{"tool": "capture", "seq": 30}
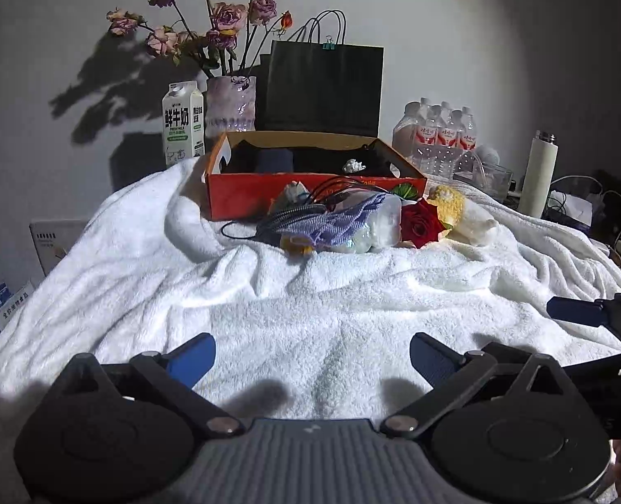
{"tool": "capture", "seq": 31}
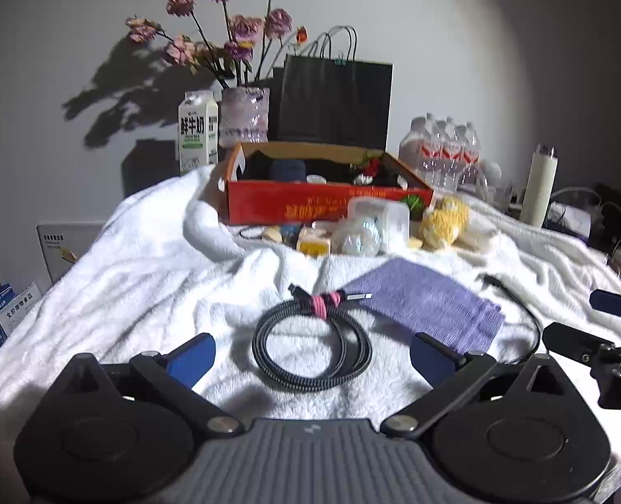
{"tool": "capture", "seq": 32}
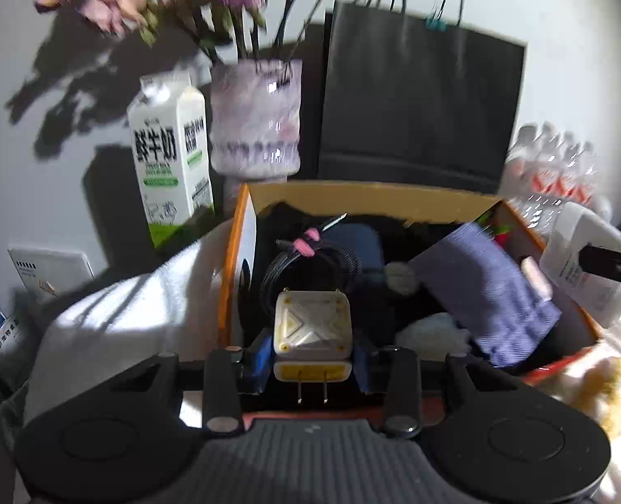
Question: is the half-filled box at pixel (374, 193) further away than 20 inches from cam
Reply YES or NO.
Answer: NO

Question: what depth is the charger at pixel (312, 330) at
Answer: 5.1 inches

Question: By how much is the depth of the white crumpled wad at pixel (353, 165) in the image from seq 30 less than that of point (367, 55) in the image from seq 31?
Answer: 4.6 inches

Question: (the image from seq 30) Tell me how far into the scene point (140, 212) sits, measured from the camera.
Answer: 15.1 inches

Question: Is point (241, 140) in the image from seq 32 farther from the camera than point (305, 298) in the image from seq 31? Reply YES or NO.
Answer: YES

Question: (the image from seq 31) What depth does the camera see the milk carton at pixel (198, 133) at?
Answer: 23.7 inches

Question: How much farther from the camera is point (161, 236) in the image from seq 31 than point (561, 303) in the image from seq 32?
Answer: 6.2 inches

